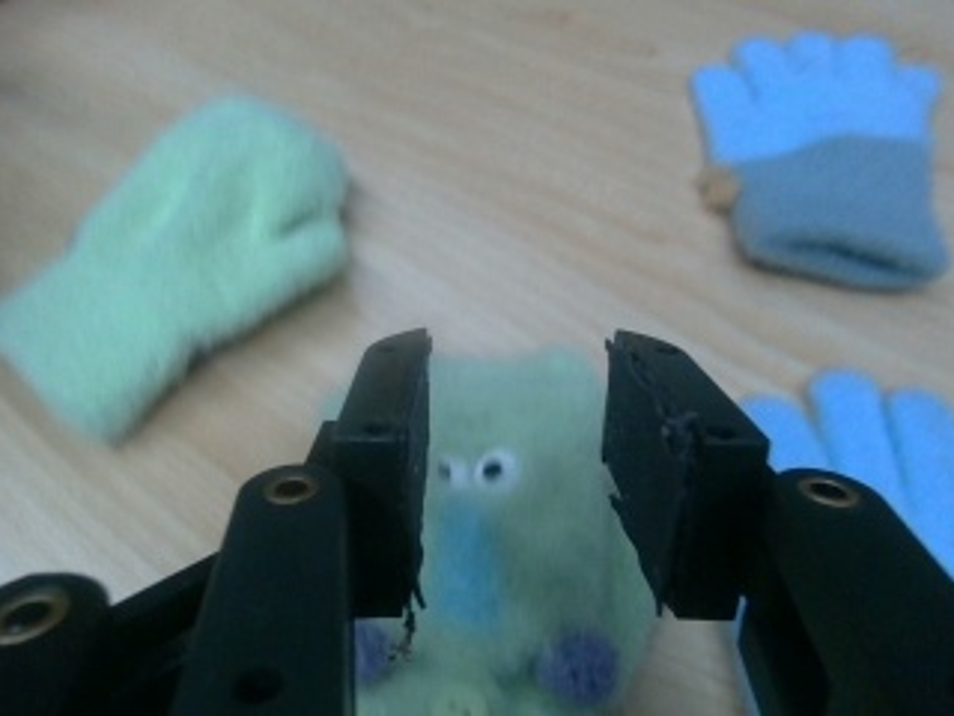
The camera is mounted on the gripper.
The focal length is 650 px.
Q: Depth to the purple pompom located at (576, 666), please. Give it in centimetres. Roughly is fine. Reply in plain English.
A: Looks like 11 cm.
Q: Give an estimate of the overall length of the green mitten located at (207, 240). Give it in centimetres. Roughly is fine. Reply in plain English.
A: Roughly 11 cm at its longest.
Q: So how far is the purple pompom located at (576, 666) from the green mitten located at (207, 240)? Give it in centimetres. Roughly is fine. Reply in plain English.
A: Estimated: 15 cm.
